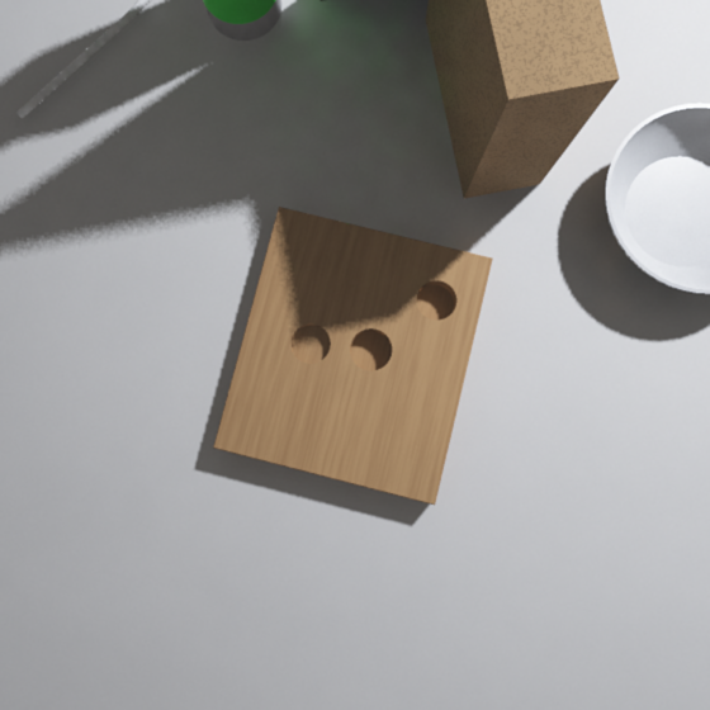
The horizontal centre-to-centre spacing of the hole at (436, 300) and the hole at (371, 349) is 0.043 metres.
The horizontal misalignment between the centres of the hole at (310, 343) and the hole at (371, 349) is 0.032 metres.
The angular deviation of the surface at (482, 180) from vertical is 0°.
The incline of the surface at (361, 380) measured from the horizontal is 0°.
